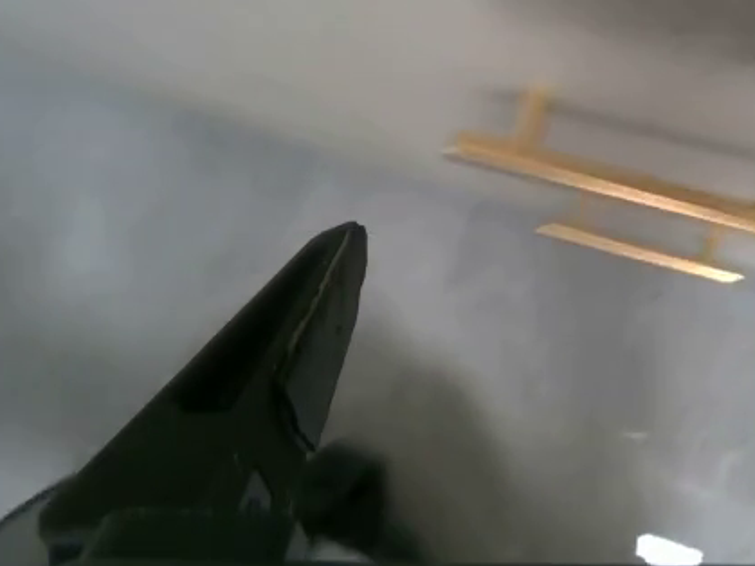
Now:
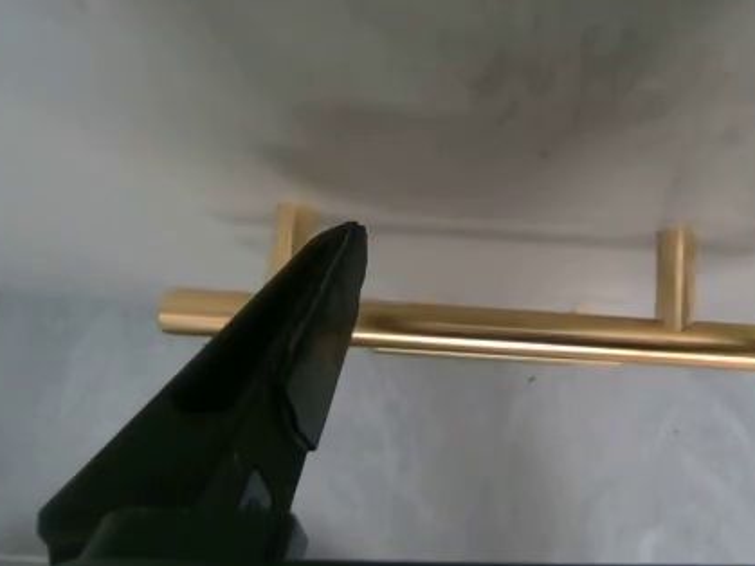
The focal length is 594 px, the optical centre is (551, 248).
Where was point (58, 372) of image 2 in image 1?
[300, 208]
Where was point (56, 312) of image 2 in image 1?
[305, 163]
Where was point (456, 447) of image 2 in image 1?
[582, 337]
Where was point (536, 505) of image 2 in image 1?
[638, 401]
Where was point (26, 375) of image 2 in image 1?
[280, 206]
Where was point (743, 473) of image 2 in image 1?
out of view
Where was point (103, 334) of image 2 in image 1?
[334, 186]
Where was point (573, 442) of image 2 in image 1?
[682, 359]
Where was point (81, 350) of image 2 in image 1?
[318, 195]
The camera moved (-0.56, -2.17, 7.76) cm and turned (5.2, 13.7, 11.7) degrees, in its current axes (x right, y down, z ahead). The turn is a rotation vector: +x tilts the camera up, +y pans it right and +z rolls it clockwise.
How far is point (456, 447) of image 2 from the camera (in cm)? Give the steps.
Match in image 1: (582, 337)
Lens distortion: small
With the camera's turn undone = (582, 337) rotated by (-5.2, -13.7, -11.7) degrees = (463, 401)
Parallax in y = 401 - 447 = -46 px
Pixels from centre = 401 - 248 = 153 px
Depth = (focal length * move down - pixels from centre * move ahead) / parallax = (594 * (-2.17) - 153 * 7.76) / (-46) = (-1288.98 - 1187.28) / (-46) = -2476.26 / (-46) = 53.8 cm
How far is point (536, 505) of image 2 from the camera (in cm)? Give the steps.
Match in image 1: (638, 401)
Lens distortion: small
With the camera's turn undone = (638, 401) rotated by (-5.2, -13.7, -11.7) degrees = (532, 451)
Parallax in y = 451 - 505 = -54 px
Pixels from centre = 451 - 248 = 203 px
Depth = (focal length * move down - pixels from centre * move ahead) / parallax = (594 * (-2.17) - 203 * 7.76) / (-54) = (-1288.98 - 1575.28) / (-54) = -2864.26 / (-54) = 53.0 cm
